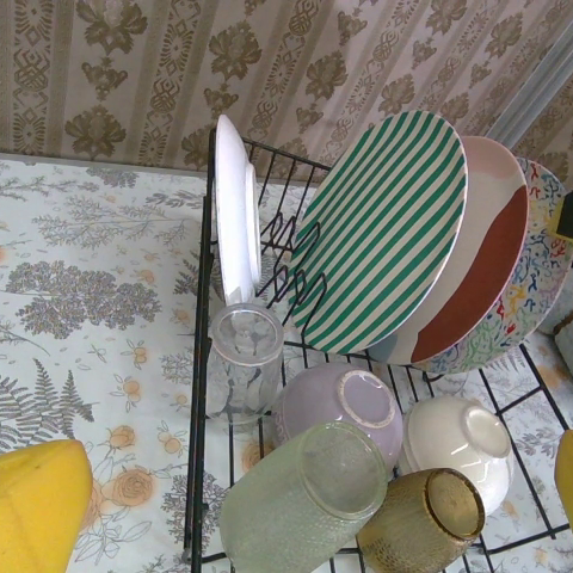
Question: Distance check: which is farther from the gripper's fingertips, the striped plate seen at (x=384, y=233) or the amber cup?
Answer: The striped plate.

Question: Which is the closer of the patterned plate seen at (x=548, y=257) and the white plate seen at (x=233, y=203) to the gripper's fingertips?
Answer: The white plate.

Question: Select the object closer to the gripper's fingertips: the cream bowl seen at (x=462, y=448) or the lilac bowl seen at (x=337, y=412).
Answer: The lilac bowl.

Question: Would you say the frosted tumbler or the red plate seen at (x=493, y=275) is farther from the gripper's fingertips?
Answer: The red plate.

